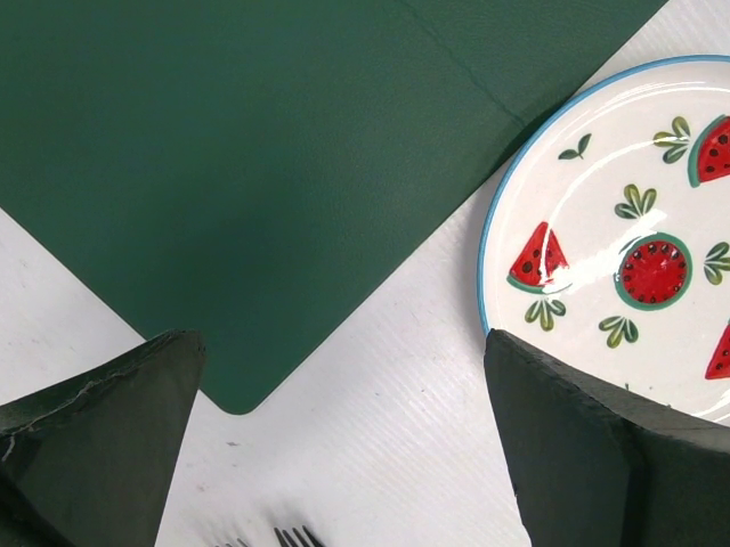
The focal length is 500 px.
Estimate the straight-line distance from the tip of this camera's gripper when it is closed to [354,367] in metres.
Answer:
0.134

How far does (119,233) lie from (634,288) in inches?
11.00

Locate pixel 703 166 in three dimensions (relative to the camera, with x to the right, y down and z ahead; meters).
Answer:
(0.174, -0.055, 0.260)

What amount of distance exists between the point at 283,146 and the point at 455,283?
11.7cm

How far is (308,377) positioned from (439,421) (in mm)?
79

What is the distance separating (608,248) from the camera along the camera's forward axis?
0.873 feet

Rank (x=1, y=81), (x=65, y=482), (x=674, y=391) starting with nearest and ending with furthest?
1. (x=65, y=482)
2. (x=1, y=81)
3. (x=674, y=391)

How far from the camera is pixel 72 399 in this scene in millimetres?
86

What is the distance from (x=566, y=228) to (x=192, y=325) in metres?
0.209

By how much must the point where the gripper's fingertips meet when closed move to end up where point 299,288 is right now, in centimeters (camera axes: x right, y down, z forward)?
(-2.8, -1.1, 12.1)

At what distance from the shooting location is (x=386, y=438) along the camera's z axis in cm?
28.6

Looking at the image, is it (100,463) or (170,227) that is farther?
(170,227)

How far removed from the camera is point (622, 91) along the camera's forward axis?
253mm

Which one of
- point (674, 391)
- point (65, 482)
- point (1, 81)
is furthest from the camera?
point (674, 391)

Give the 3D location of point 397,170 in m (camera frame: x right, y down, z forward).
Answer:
(0.017, -0.054, 0.261)

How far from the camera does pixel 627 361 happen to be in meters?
0.276

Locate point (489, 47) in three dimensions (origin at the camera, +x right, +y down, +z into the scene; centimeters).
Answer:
(6.3, -11.4, 25.3)

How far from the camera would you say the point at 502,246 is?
0.868ft

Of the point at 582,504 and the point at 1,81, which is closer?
the point at 582,504

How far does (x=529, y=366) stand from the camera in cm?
11.5

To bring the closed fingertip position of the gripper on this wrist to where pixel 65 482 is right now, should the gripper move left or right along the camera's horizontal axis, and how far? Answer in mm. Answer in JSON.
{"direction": "left", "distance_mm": 41}

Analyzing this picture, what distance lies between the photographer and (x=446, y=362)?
0.279m

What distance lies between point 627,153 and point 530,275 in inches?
3.08

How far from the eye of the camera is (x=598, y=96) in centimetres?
25.2

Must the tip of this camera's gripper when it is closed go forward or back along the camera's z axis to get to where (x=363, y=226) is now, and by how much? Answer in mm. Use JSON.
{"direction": "forward", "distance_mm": 116}

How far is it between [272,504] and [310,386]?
78 mm

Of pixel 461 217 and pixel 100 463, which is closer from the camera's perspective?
pixel 100 463
